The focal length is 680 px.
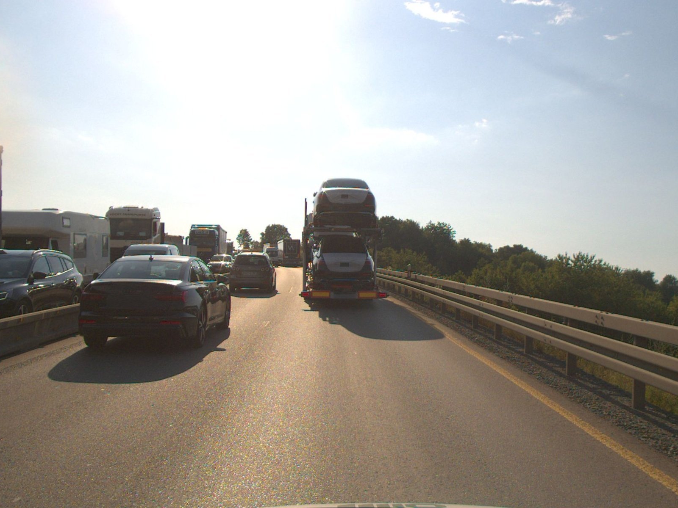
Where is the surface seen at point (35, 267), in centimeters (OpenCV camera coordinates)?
(-610, 25, 1391)

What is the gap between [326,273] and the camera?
1952 cm

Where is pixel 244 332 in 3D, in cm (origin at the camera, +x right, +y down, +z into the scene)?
(-184, 146, 1342)

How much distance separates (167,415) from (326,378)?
2437 millimetres

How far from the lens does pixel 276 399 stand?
7226mm

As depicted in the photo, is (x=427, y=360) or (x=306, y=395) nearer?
(x=306, y=395)

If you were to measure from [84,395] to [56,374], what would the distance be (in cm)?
180

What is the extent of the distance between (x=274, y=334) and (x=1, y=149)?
955cm

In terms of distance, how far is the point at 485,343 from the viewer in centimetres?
1208

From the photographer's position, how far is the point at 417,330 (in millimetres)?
13926

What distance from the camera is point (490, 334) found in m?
13.6

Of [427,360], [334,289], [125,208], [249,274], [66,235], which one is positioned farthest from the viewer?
[125,208]

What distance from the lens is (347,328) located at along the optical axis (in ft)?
47.1

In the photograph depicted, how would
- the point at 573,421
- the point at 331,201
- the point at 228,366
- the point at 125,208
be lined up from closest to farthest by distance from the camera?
the point at 573,421 < the point at 228,366 < the point at 331,201 < the point at 125,208

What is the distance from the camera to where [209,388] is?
25.5ft

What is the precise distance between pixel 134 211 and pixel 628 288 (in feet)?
204

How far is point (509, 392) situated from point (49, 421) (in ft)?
15.7

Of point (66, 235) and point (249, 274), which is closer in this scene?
point (66, 235)

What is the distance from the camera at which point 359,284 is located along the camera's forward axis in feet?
71.1

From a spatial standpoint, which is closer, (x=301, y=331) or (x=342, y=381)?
(x=342, y=381)

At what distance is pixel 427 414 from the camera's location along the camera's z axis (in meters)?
6.60

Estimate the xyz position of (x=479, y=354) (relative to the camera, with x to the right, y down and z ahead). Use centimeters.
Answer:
(223, 151, 1078)

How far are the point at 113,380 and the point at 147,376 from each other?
431 millimetres
